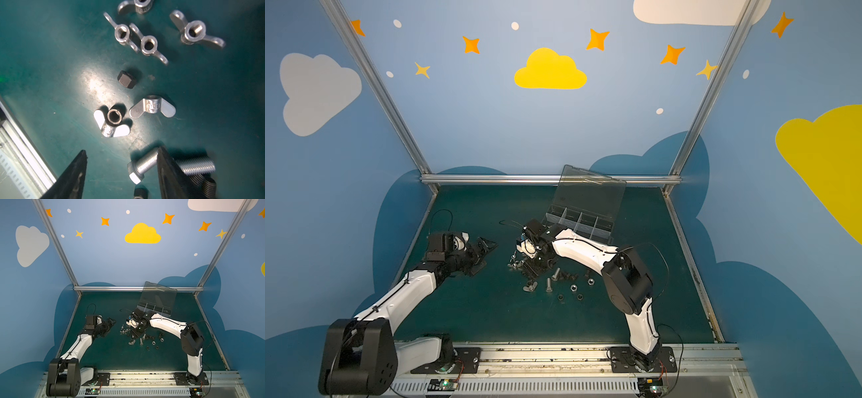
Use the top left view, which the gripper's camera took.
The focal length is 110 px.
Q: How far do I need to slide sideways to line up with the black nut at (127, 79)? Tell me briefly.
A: I'd say 0.4 inches to the right.
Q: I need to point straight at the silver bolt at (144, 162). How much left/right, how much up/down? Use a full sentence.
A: Move 1.4 inches to the right and 2.0 inches down to align with the silver bolt at (144, 162).
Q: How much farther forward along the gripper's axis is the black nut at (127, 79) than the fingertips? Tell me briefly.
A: I'd say 2.4 inches.
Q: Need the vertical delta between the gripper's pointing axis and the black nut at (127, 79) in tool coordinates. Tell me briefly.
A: Go 1.8 inches up.
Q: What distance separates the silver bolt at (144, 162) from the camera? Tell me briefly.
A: Maybe 5.8 inches.
